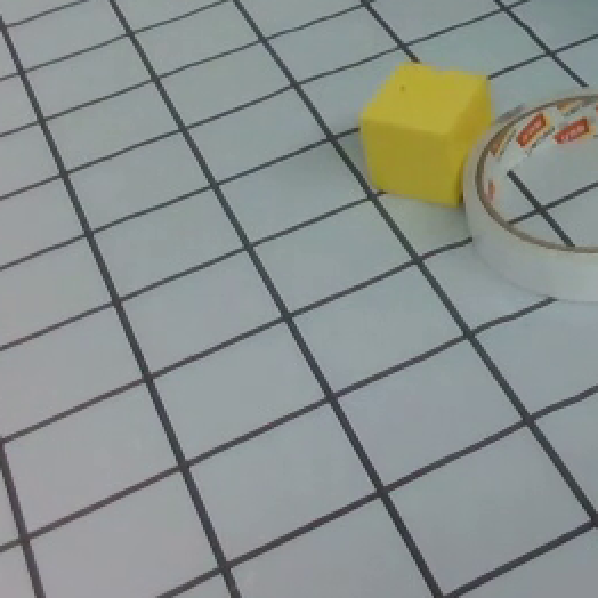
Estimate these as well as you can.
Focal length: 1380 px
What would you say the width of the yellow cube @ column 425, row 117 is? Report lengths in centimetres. 4.0 centimetres
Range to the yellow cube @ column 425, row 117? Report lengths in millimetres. 480 millimetres
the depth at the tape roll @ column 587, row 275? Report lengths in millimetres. 445 millimetres
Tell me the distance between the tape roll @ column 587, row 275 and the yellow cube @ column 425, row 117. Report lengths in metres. 0.081 metres
